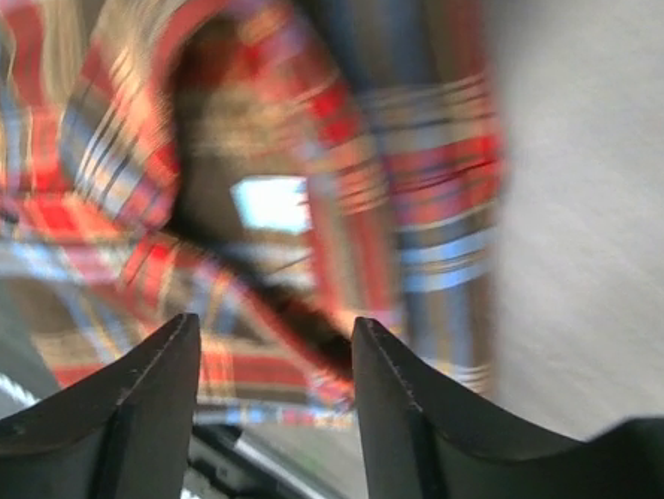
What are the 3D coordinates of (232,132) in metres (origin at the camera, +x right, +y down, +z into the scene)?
(-0.034, -0.040, 0.199)

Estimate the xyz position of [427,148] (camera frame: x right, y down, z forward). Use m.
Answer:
(0.031, -0.033, 0.196)

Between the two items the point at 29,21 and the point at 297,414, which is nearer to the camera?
the point at 29,21

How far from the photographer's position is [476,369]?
25.7 centimetres

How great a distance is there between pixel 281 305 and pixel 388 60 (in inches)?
4.24

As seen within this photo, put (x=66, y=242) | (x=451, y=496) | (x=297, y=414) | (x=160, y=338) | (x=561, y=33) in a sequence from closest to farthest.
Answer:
(x=451, y=496) → (x=160, y=338) → (x=561, y=33) → (x=66, y=242) → (x=297, y=414)

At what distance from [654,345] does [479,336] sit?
7.1 centimetres

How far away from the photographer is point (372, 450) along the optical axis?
118 millimetres

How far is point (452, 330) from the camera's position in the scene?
0.242 metres

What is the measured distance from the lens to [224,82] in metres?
0.187

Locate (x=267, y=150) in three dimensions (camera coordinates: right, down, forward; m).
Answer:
(-0.022, -0.034, 0.198)

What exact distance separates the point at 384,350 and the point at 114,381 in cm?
5.0

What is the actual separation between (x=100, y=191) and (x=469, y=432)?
183 millimetres

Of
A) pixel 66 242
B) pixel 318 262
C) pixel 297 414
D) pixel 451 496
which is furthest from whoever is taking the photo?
pixel 297 414

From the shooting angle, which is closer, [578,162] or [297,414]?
[578,162]

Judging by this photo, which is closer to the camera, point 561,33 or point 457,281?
point 561,33

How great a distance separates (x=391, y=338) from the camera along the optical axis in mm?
124

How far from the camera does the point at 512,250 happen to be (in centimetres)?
24.3

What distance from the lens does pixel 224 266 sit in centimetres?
23.4

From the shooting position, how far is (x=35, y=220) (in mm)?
251

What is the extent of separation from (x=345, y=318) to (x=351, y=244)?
0.036m

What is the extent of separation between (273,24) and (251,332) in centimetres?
14.3

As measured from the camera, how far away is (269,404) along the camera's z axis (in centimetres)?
31.5
